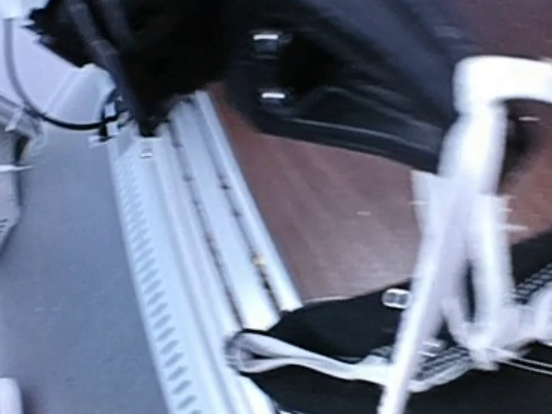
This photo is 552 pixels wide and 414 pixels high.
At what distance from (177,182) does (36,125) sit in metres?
0.441

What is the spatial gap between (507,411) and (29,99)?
73.7 cm

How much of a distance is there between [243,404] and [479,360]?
0.165 meters

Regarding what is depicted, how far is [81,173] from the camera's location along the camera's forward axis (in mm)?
551

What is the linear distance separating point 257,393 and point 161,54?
0.218 meters

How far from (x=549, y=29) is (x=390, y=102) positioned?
173mm

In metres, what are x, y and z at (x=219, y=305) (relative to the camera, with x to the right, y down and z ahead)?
(-0.037, 0.064, 0.328)

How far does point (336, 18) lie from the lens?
0.317ft

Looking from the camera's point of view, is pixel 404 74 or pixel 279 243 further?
pixel 279 243

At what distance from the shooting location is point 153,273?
38.8 cm

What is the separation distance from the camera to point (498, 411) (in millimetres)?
166

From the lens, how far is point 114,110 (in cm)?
54.4

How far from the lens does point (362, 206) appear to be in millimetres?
279

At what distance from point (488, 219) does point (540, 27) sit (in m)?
0.179

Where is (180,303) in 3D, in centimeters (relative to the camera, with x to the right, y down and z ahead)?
(-6.8, 6.8, 35.4)

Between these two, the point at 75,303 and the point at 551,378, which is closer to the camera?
the point at 551,378

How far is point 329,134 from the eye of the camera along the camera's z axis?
13.0 cm

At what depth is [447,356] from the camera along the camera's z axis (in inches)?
6.56

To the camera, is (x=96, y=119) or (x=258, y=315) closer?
(x=258, y=315)

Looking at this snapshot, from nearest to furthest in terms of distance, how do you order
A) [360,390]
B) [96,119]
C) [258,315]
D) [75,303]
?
[360,390] → [258,315] → [75,303] → [96,119]

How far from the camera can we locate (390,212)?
26.5cm

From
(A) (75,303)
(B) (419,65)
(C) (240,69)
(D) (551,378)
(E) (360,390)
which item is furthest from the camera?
(A) (75,303)

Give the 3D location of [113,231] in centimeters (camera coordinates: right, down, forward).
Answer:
(-15.0, 2.3, 45.4)
